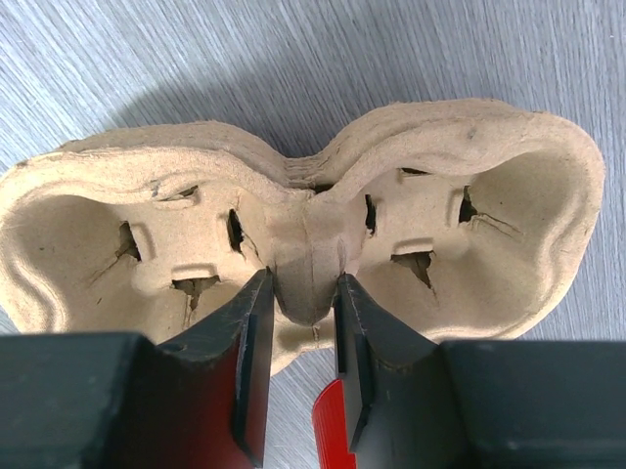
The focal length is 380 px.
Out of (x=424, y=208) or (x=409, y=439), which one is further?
(x=424, y=208)

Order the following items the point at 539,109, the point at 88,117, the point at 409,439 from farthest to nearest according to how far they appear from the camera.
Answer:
the point at 539,109, the point at 88,117, the point at 409,439

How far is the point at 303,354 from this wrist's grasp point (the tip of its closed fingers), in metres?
0.13

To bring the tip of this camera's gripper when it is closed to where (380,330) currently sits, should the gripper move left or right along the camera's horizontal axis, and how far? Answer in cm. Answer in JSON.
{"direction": "right", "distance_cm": 1.8}

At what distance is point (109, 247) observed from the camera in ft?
0.52

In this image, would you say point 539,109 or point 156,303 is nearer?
point 156,303

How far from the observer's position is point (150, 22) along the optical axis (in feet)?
0.52

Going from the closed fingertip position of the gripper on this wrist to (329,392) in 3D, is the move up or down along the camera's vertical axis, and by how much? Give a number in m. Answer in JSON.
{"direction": "down", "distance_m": 0.098}

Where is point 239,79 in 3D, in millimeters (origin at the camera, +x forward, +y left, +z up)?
(174, 34, 71)

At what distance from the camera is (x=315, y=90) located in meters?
0.18

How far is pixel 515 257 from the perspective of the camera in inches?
6.39

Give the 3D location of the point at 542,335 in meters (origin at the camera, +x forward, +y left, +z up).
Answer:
(0.296, -0.178, -0.079)

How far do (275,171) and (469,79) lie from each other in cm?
12.5

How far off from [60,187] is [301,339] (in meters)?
0.10

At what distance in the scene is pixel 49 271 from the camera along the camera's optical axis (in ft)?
0.43

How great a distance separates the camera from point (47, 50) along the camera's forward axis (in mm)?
157

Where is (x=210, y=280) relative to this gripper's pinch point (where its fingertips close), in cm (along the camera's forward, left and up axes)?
(3.2, 4.6, -0.4)

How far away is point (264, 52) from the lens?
0.17 meters

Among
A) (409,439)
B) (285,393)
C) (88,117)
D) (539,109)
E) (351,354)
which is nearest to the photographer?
(409,439)

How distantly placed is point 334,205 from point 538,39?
0.15 metres

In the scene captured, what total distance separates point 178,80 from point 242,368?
0.14m

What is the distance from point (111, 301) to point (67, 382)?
0.475 ft

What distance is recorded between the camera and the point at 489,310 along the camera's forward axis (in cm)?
17.3

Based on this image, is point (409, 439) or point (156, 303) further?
point (156, 303)

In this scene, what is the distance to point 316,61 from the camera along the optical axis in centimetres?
17.5

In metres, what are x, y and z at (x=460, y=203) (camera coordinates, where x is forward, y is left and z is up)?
(0.173, -0.066, 0.014)

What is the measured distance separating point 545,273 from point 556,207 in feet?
0.09
